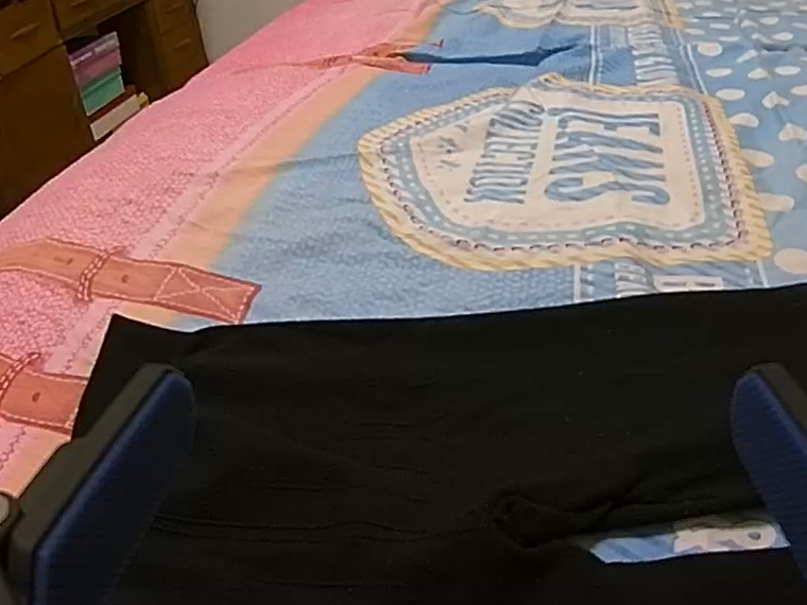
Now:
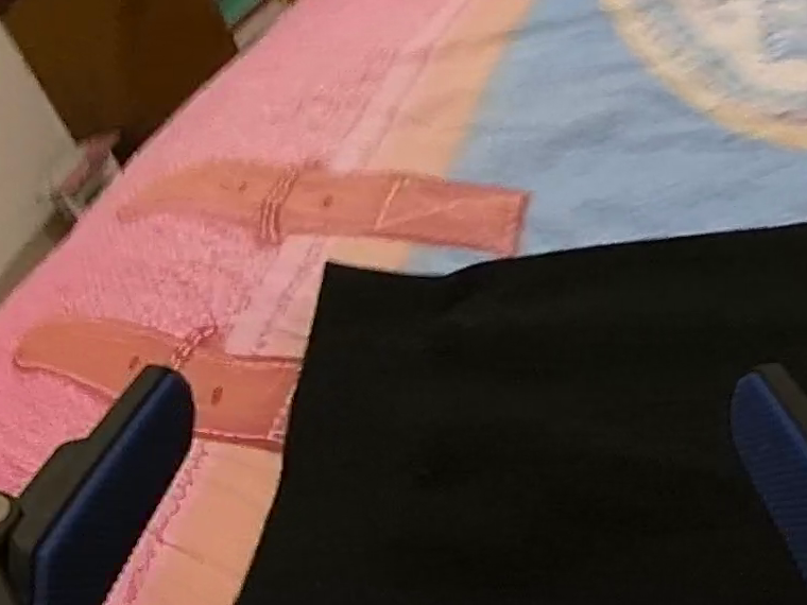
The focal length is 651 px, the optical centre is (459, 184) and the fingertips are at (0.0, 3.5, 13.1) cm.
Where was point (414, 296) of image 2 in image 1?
[169, 344]
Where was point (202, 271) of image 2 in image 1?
[34, 316]
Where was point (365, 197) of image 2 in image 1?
[151, 278]
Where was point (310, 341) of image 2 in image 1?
[95, 366]
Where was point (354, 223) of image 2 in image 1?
[140, 294]
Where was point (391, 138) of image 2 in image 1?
[176, 238]
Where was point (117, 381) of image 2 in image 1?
out of view
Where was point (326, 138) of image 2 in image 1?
[132, 232]
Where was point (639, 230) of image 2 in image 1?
[323, 315]
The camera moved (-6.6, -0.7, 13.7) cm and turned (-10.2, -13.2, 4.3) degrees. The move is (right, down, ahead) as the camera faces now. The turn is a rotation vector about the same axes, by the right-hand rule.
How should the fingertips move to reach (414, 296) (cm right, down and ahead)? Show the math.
In image 1: (169, 344)
Lens distortion: too large to triangulate
Estimated depth ≈ 27.2 cm
Right of the camera = (x − centre x) × depth ÷ focal length = (414 − 459) × 27.2 ÷ 651 = -1.9 cm
Down from the camera = (y − centre y) × depth ÷ focal length = (296 − 184) × 27.2 ÷ 651 = 4.7 cm
Offset = (right, down, depth) − fingertips = (-1.9, 4.7, 27.2) − (0.0, 3.5, 13.1) = (-1.9, 1.2, 14.1) cm
Would closing now pinch that exact spot? no
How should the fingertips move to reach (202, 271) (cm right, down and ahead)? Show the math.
In image 1: (34, 316)
Lens distortion: too large to triangulate
Estimated depth ≈ 31.8 cm
Right of the camera ≈ -13.4 cm
Down from the camera ≈ 4.5 cm
Offset = (right, down, depth) − fingertips = (-13.4, 4.5, 31.8) − (0.0, 3.5, 13.1) = (-13.4, 1.0, 18.7) cm
Would closing now pinch that exact spot? no
